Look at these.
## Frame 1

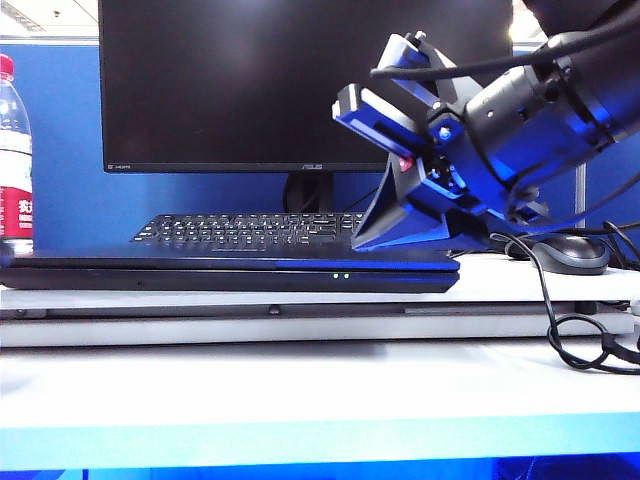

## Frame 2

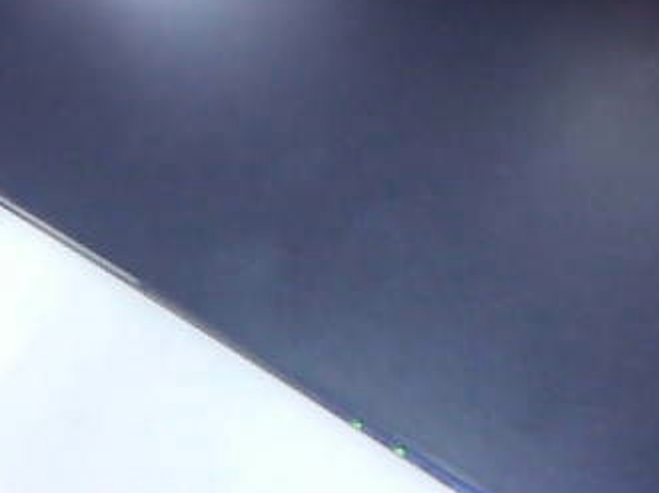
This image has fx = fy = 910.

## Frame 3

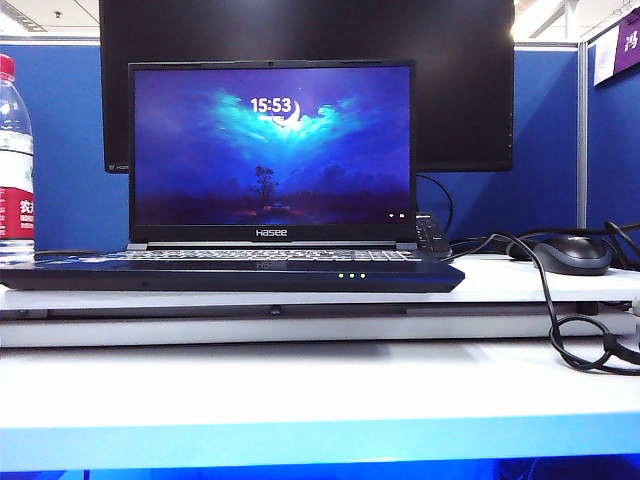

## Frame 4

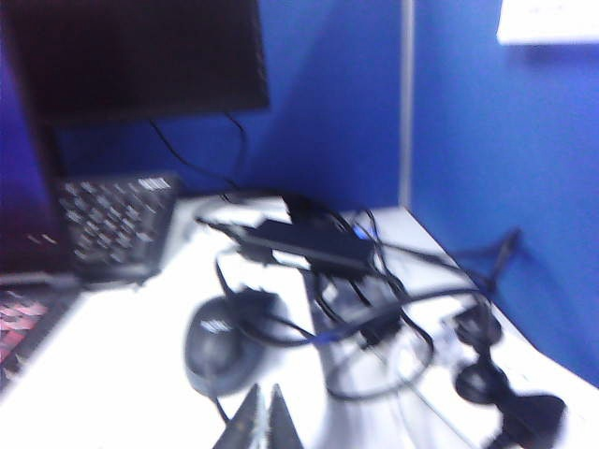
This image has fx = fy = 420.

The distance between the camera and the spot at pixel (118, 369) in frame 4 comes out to 29.6 centimeters.
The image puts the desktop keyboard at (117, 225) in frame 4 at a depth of 44.5 centimeters.
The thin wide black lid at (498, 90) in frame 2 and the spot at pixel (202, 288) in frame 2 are 5.8 centimeters apart.
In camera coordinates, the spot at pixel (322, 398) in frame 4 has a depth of 25.7 centimeters.
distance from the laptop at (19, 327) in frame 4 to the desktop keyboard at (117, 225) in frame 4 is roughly 14.6 centimeters
